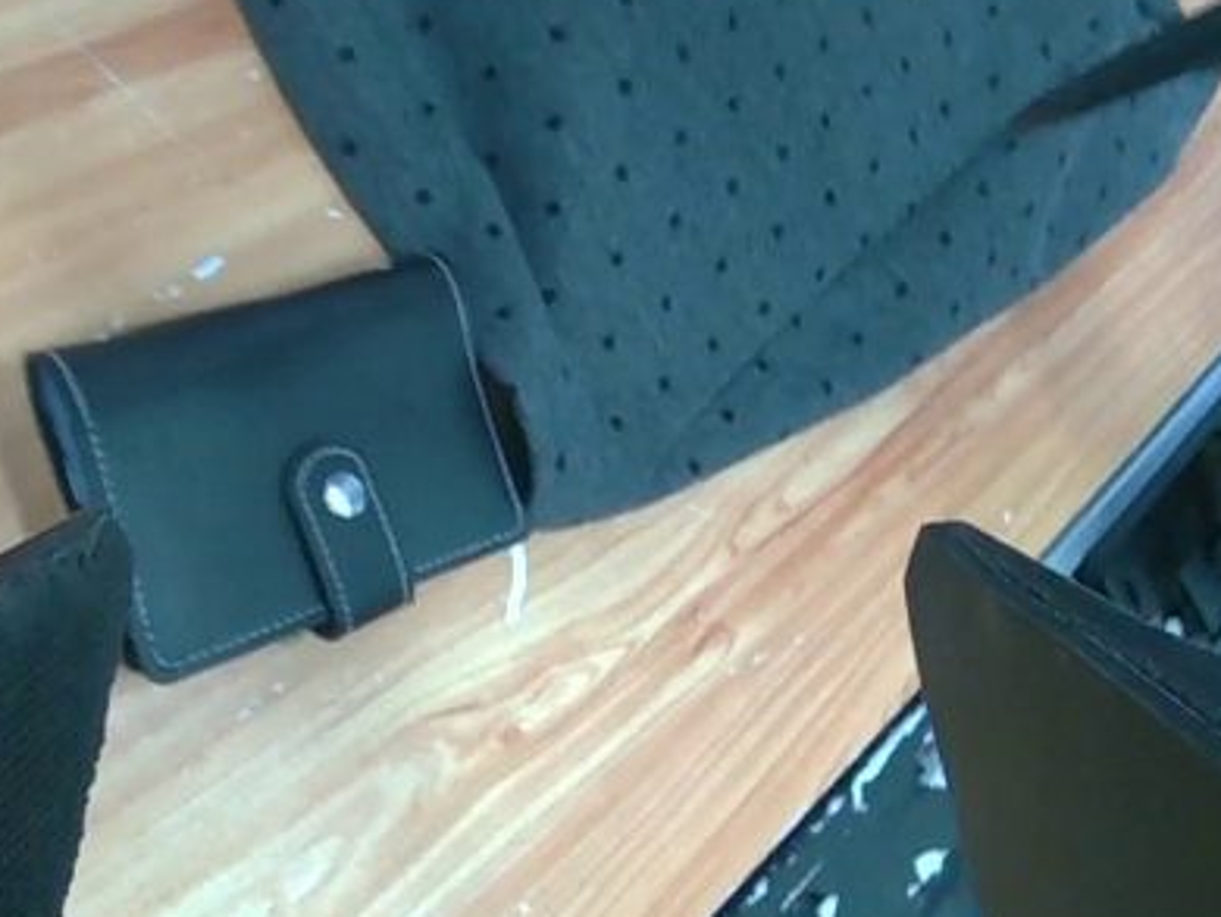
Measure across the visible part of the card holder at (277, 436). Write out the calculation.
True size ≈ 7.7 cm
Opposite edges: (238, 306), (325, 636)
Size in pixels = √((325 - 238)² + (636 - 306)²) = 341 px
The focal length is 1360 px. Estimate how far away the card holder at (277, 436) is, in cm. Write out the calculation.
Distance = focal length × true size / size in pixels = 1360 × 7.7 / 341 = 30.7 cm
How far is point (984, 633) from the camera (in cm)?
12.5
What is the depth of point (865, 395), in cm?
41.7
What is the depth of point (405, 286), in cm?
33.3
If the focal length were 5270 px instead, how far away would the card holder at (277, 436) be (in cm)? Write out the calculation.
Distance = focal length × true size / size in pixels = 5270 × 7.7 / 341 = 119.0 cm
